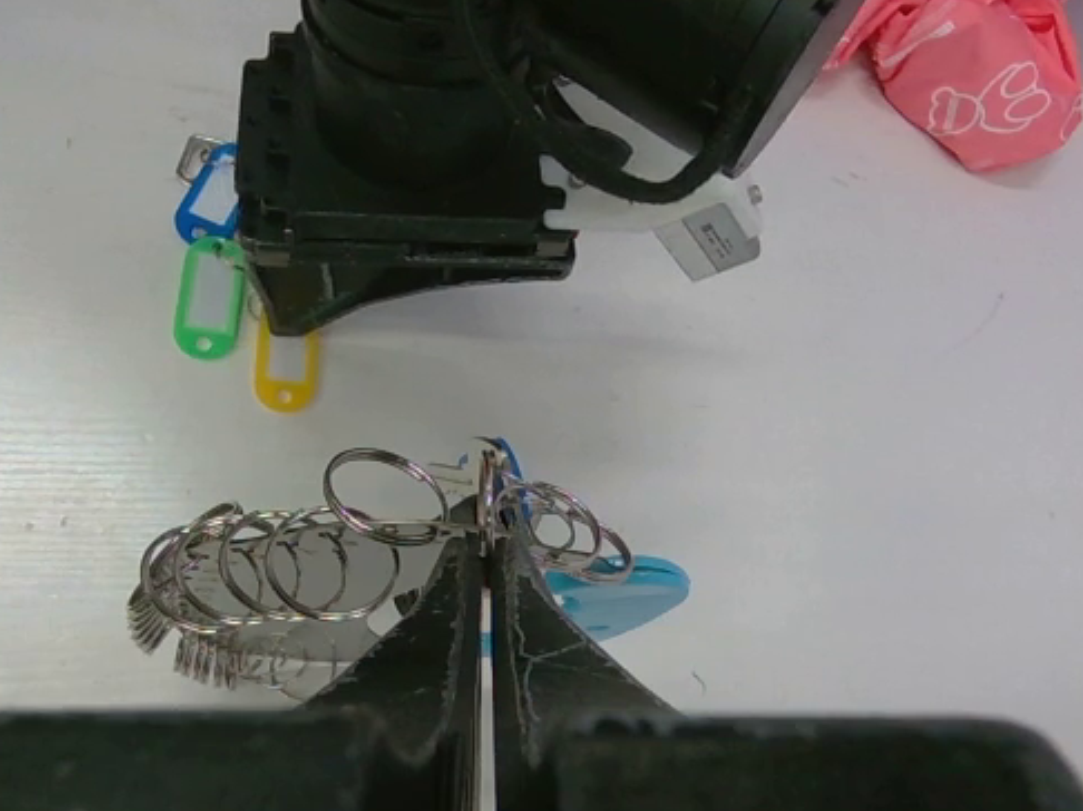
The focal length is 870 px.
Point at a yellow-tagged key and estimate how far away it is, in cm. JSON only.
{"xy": [286, 362], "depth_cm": 32.8}
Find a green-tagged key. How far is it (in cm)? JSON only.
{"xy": [212, 284], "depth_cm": 32.4}
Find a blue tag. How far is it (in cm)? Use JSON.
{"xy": [206, 212], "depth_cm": 33.1}
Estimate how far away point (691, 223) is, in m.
0.26
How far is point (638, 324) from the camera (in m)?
0.40
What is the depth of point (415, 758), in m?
0.04
